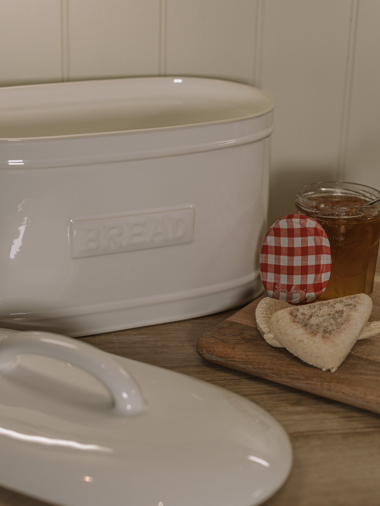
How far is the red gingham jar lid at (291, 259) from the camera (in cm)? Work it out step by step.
Opposite edges: (295, 213), (295, 305)
Physical size ≈ 8.4 cm
Size in pixels = 305 - 213 = 92 px
Focal length ≈ 1320 px
Distance = focal length · physical size / size in pixels = 1320 · 8.4 / 92 = 120.5 cm
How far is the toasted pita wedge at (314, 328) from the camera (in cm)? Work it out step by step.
Opposite edges: (268, 322), (367, 322)
Physical size ≈ 8.5 cm
Size in pixels = 367 - 268 = 99 px
Distance = focal length · physical size / size in pixels = 1320 · 8.5 / 99 = 113.3 cm
